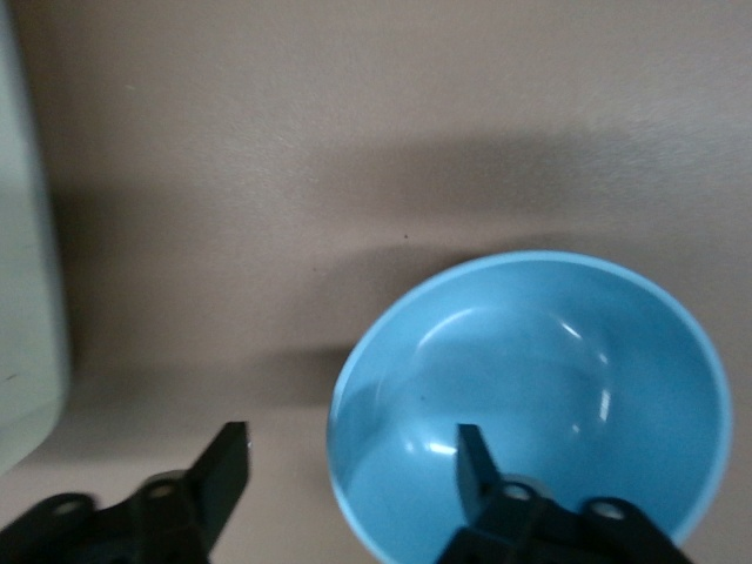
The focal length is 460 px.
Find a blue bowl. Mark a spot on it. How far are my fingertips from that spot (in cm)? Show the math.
Where the fingertips would meet: at (351, 459), depth ~ 16.4 cm
Blue bowl: at (589, 378), depth ~ 19.0 cm
Forward = object depth - fingertip depth = 19.0 - 16.4 = 2.6 cm
Right of the fingertips ~ 9.8 cm
Down from the fingertips ~ -2.4 cm
Total distance = sqrt(forward**2 + right**2 + down**2) = sqrt(2.6**2 + 9.8**2 + (-2.4)**2) = 10.4 cm
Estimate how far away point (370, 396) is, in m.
0.186
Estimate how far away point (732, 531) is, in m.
0.219
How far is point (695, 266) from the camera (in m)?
0.190
